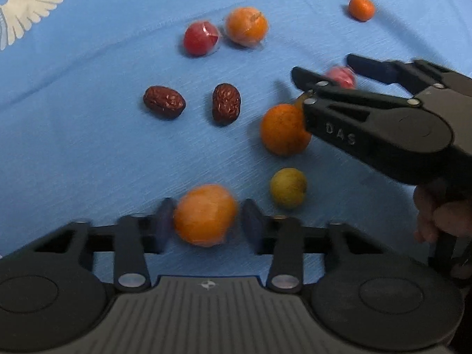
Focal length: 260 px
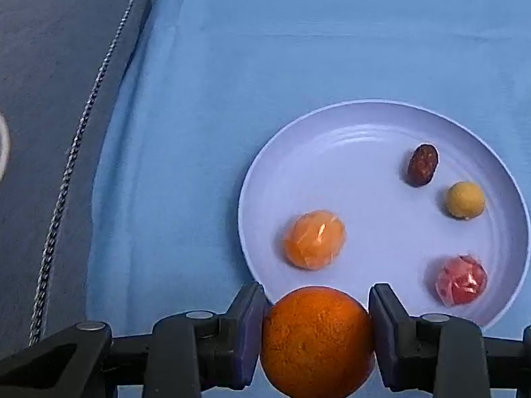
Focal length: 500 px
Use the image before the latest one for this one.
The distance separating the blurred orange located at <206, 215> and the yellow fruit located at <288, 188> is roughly 56mm.
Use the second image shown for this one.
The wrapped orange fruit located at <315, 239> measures 36mm across.
